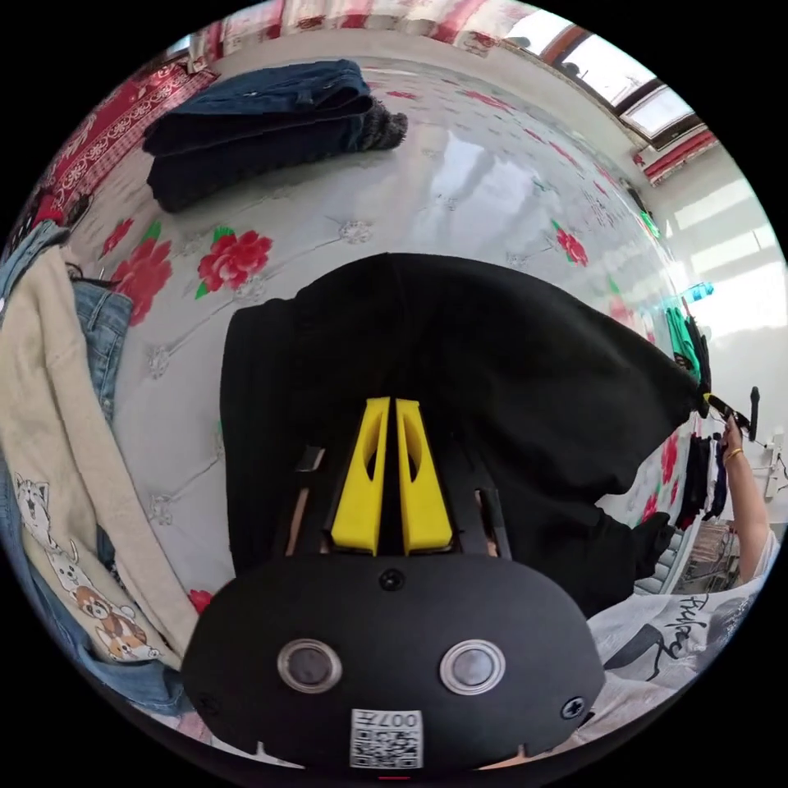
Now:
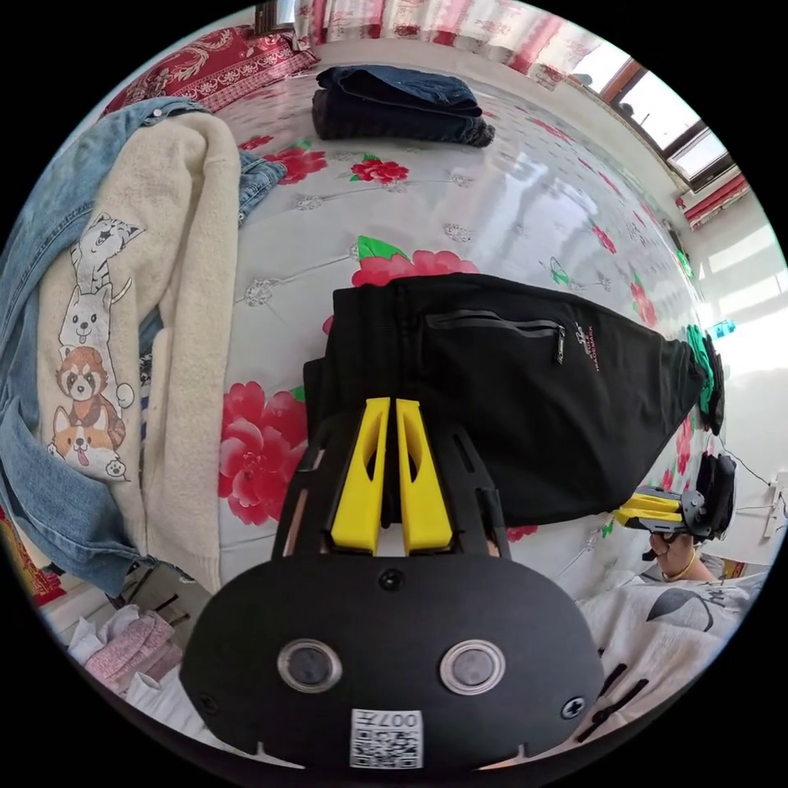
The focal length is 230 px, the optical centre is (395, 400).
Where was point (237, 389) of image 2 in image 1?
[195, 593]
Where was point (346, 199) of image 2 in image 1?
[194, 342]
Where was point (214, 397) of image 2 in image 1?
[183, 606]
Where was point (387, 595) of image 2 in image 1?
on the gripper
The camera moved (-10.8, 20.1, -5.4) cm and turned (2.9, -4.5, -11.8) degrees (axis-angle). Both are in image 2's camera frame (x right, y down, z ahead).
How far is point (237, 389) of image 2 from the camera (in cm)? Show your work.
Same point in image 1: (195, 593)
Lens distortion: too large to triangulate
Depth ≈ 21.2 cm
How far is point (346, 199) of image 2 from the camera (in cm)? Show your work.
Same point in image 1: (194, 342)
Lens distortion: too large to triangulate
Depth ≈ 25.4 cm
